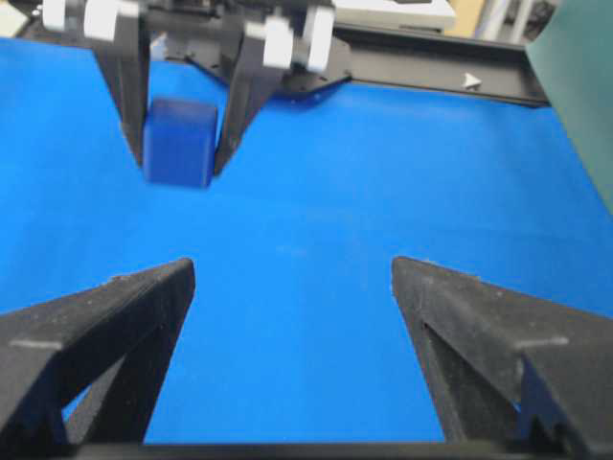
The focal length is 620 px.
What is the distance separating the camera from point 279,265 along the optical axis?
0.523 m

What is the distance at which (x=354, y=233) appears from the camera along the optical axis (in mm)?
566

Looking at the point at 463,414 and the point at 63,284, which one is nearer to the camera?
the point at 463,414

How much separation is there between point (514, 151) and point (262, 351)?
400 mm

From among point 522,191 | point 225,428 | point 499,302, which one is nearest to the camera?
point 499,302

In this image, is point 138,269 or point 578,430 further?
point 138,269

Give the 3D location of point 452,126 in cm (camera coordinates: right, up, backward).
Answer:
(17.1, 12.9, -71.3)

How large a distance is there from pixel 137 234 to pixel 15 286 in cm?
10.4

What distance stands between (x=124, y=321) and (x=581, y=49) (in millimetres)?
777

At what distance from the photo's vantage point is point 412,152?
666 millimetres

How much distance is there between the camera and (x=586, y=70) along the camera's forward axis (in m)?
0.731

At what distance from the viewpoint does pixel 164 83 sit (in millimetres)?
697

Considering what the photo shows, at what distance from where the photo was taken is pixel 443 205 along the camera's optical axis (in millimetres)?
612

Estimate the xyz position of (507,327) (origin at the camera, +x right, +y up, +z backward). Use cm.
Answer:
(3.1, -1.4, -9.5)

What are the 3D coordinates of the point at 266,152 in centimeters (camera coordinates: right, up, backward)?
(-3.6, 8.7, -63.4)

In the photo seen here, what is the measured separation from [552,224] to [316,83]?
299 millimetres

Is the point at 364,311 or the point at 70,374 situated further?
the point at 364,311

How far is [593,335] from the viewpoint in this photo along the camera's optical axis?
9.0 centimetres

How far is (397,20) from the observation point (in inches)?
42.24

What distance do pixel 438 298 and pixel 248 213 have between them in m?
0.451

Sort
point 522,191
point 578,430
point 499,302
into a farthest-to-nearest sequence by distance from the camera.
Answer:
point 522,191 → point 499,302 → point 578,430

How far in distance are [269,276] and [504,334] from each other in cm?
42.4

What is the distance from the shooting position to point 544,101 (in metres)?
0.785
